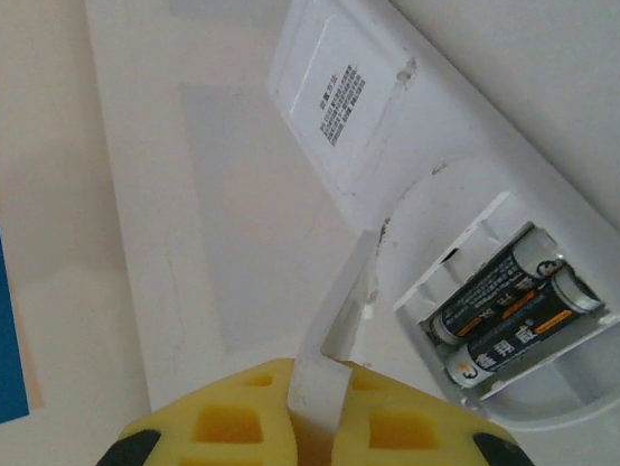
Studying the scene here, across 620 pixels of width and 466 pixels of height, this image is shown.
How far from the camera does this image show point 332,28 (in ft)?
0.430

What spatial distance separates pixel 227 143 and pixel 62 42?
496 mm

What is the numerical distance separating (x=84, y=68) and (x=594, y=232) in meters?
0.670

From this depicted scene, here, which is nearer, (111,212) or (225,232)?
(225,232)

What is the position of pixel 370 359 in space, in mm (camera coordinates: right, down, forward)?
(23, 47, 166)

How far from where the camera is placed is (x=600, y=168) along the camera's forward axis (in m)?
0.091

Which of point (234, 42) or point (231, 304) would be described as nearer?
point (234, 42)

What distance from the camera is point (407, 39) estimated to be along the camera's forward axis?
0.360 feet

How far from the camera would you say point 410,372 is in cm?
14.9

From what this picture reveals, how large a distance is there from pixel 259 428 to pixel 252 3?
189mm

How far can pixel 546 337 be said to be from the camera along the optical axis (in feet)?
0.307

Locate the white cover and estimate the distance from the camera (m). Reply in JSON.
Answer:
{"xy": [335, 317], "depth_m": 0.083}

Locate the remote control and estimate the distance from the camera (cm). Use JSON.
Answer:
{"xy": [402, 127], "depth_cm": 11.3}

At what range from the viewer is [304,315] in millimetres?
201

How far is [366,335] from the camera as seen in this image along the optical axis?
0.543ft

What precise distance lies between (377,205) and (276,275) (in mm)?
104

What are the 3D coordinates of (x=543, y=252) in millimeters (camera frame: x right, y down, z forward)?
(47, 4, 88)

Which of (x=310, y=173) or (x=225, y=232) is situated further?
(x=225, y=232)

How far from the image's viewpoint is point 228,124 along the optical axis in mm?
240
